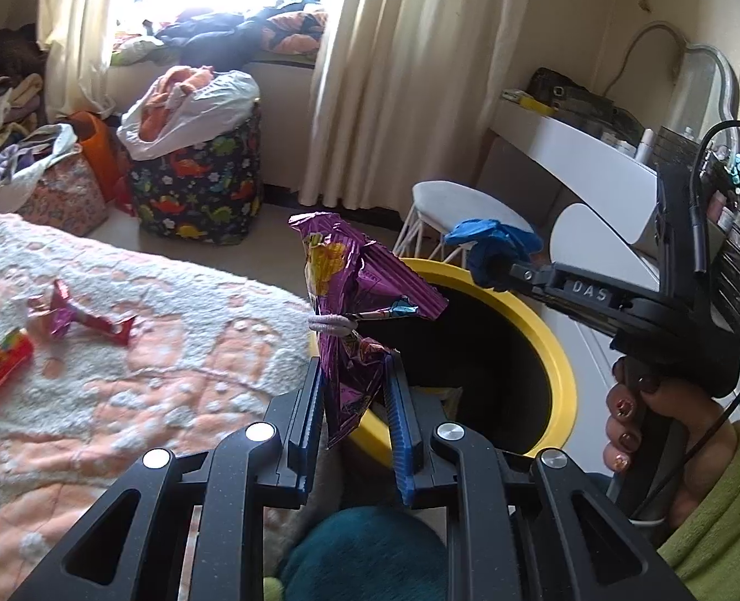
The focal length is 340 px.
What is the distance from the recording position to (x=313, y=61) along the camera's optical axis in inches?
42.59

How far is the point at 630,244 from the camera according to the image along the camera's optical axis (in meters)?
0.484

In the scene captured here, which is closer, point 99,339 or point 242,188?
point 99,339

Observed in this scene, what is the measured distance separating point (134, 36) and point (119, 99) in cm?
36.6

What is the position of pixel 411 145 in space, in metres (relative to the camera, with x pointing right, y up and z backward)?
(0.167, 0.603, -1.227)

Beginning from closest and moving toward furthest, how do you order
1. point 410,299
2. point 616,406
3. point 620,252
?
point 410,299 < point 616,406 < point 620,252

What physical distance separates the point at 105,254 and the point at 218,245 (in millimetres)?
916

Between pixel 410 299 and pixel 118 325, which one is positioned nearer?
pixel 410 299

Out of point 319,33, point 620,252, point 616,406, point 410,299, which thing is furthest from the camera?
point 319,33

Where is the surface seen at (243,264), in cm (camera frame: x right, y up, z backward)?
(-44.6, 12.5, -113.9)

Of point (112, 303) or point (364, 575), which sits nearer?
point (364, 575)

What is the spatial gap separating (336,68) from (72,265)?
1.054 m

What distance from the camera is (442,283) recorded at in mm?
411

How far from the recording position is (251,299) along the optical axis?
0.327 metres

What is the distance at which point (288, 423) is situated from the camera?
8.3 cm

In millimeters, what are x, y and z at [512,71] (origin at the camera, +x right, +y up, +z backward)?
(579, 890, -1035)

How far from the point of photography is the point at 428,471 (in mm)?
70

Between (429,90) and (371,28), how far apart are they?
318 mm

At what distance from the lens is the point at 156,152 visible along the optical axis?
81.5 cm

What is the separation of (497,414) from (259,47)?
144.3cm

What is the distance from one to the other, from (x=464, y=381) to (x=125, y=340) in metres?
0.412

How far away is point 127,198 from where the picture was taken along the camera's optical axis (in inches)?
47.04

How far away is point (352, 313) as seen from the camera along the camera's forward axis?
0.361ft
